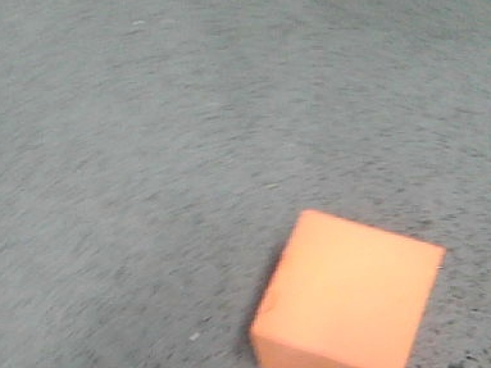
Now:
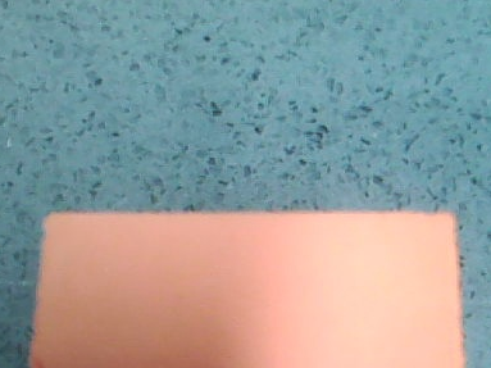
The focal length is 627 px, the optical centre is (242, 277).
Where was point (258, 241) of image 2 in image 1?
[393, 245]
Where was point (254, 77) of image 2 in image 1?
[399, 190]
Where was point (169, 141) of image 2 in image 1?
[351, 211]
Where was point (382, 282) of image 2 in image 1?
[434, 267]
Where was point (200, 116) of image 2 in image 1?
[369, 203]
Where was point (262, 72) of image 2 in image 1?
[404, 189]
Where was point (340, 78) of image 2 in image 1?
[442, 199]
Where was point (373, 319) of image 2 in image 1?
[428, 279]
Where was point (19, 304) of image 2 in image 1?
[266, 269]
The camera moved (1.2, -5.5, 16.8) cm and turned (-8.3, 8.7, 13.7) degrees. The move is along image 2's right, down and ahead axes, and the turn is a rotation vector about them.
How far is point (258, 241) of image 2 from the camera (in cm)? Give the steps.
In image 1: (393, 245)
Lens distortion: small
With the camera's turn undone = (393, 245) rotated by (8.3, -8.7, -13.7) degrees = (275, 131)
Disparity in y = 131 − 241 = -110 px
Pixels from centre = 131 − 277 = -146 px
Depth = (focal length × move down − pixels from centre × move ahead) / disparity = (627 × (-5.5) − (-146) × 16.8) / (-110) = (-3448.5 − (-2452.8)) / (-110) = -995.7 / (-110) = 9.1 cm
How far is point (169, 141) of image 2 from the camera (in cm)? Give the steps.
In image 1: (351, 211)
Lens distortion: small
With the camera's turn undone = (351, 211) rotated by (8.3, -8.7, -13.7) degrees = (227, 106)
Disparity in x = 227 − 169 = 58 px
Pixels from centre = 227 − 242 = -15 px
Depth = (focal length × move right − pixels from centre × move ahead) / disparity = (627 × 1.2 − (-15) × 16.8) / 58 = (752.4 − (-252)) / 58 = 1004.4 / 58 = 17.3 cm
